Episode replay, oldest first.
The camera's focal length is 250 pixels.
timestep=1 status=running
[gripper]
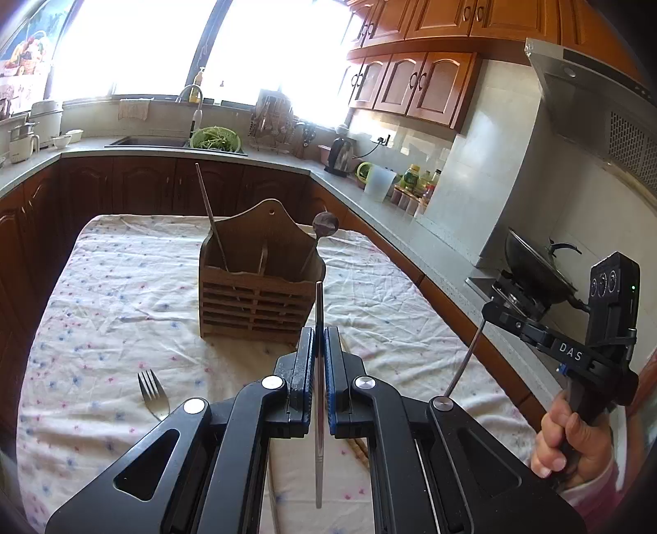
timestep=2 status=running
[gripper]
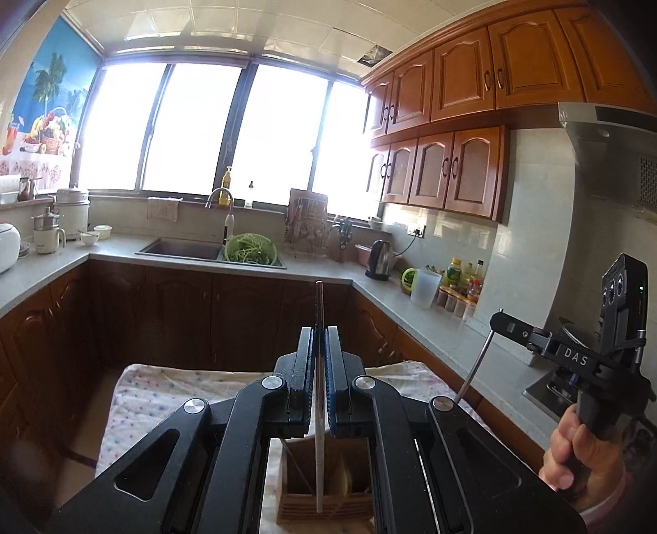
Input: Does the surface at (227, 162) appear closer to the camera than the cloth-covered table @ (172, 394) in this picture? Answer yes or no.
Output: No
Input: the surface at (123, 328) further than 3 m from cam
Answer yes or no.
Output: No
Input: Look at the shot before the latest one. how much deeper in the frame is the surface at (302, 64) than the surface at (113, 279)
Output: 1.179 m
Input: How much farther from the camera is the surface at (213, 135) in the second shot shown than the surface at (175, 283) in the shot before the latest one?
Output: 1.199 m
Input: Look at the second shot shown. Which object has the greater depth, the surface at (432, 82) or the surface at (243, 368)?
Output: The surface at (243, 368)
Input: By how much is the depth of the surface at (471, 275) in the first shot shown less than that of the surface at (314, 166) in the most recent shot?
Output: 1.122 m
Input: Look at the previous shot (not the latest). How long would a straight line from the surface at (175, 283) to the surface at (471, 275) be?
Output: 0.825 m
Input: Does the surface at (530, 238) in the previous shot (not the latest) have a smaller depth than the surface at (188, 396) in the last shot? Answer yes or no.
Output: No
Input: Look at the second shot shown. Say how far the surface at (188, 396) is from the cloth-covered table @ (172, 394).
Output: 0.033 m
